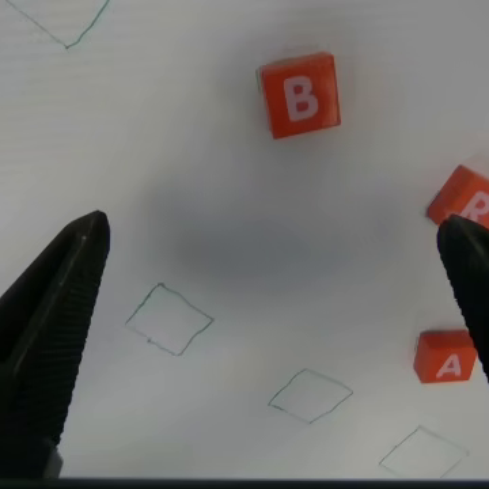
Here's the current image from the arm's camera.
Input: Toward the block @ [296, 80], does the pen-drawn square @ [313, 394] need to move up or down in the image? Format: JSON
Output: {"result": "up"}
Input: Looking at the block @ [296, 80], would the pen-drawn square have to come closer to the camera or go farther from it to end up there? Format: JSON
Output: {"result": "closer"}
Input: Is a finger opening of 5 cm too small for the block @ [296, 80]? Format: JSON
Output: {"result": false}
